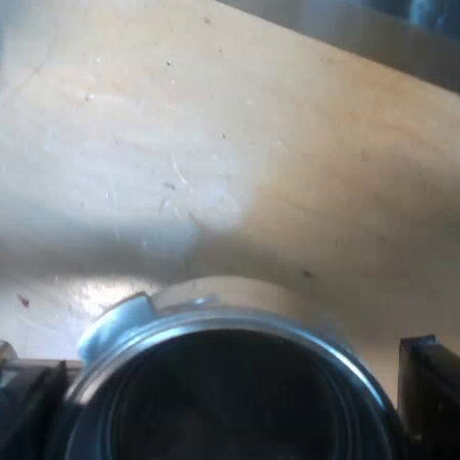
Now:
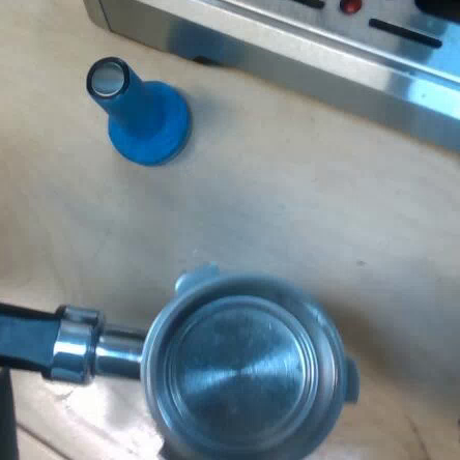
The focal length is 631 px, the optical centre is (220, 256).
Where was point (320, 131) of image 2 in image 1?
[223, 44]
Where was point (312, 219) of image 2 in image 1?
[220, 204]
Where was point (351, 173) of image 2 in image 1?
[281, 122]
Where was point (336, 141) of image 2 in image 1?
[251, 63]
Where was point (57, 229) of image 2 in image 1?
out of view
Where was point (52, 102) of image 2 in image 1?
out of view
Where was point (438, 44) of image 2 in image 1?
out of view
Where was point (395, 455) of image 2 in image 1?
out of view
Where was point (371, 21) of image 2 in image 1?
out of view
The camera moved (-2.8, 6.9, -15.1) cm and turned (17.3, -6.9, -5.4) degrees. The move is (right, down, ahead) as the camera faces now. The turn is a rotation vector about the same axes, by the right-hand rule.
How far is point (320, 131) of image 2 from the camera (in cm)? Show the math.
Same point in image 1: (223, 44)
Lens distortion: small
Without the rotation = (223, 44) rotated by (-17.3, 6.9, 5.4) degrees = (308, 246)
Shift in y = 246 - 131 = 115 px
Pixels from centre = 246 - 256 = -10 px
Depth = (focal length * move down - pixels from centre * move ahead) / shift = (631 * 6.9 - (-10) * (-15.1)) / 115 = (4353.9 - 151) / 115 = 4202.9 / 115 = 36.5 cm
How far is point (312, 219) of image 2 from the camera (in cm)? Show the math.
Same point in image 1: (220, 204)
Lens distortion: small
Without the rotation = (220, 204) rotated by (-17.3, 6.9, 5.4) degrees = (293, 401)
Shift in y = 401 - 219 = 182 px
Pixels from centre = 401 - 256 = 145 px
Depth = (focal length * move down - pixels from centre * move ahead) / shift = (631 * 6.9 - 145 * (-15.1)) / 182 = (4353.9 - (-2189.5)) / 182 = 6543.4 / 182 = 36.0 cm
